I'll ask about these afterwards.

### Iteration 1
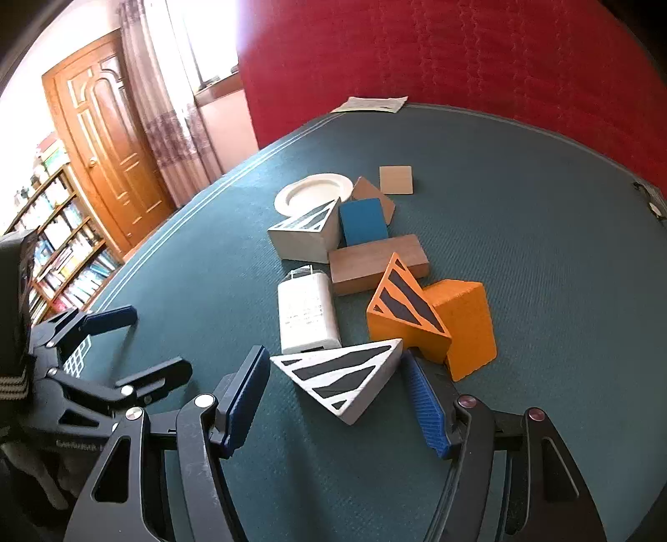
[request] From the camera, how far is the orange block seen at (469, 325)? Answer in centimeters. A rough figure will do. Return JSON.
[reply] {"value_cm": 11}

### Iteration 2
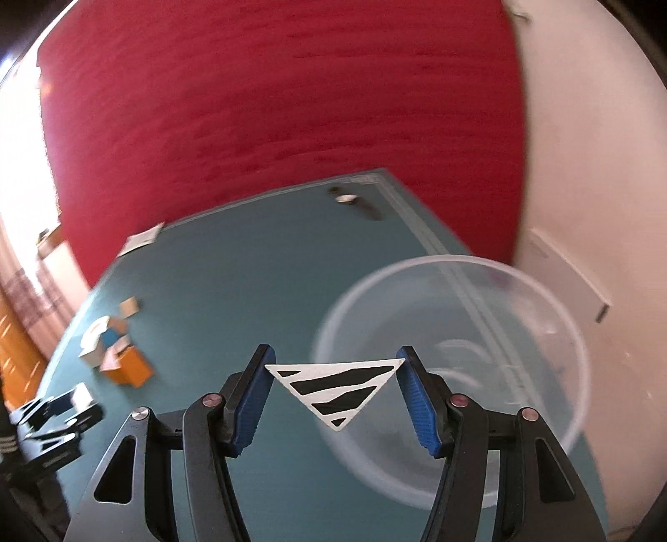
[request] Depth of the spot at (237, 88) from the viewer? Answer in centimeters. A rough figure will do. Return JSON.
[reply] {"value_cm": 46}
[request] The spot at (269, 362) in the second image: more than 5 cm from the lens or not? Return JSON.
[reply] {"value": true}
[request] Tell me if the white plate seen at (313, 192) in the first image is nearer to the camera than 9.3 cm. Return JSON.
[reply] {"value": false}
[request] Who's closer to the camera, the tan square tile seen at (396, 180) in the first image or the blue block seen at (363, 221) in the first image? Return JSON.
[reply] {"value": "blue block"}
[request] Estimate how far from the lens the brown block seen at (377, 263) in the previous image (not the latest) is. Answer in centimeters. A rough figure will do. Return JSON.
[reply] {"value_cm": 15}
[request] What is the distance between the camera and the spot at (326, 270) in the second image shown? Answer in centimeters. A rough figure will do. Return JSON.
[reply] {"value_cm": 32}
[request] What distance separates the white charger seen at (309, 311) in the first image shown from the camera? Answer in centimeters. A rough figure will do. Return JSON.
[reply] {"value_cm": 13}
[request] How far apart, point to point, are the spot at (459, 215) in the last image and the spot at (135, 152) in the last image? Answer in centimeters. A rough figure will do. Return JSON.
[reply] {"value_cm": 99}
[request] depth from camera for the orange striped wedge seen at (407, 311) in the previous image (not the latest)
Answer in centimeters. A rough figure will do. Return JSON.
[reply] {"value_cm": 11}
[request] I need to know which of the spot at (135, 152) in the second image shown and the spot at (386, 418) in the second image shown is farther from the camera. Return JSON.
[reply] {"value": "spot at (135, 152) in the second image shown"}
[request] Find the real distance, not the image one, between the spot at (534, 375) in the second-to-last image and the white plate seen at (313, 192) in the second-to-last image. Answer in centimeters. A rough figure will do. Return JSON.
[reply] {"value_cm": 21}
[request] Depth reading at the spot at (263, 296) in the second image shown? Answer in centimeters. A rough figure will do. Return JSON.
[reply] {"value_cm": 31}
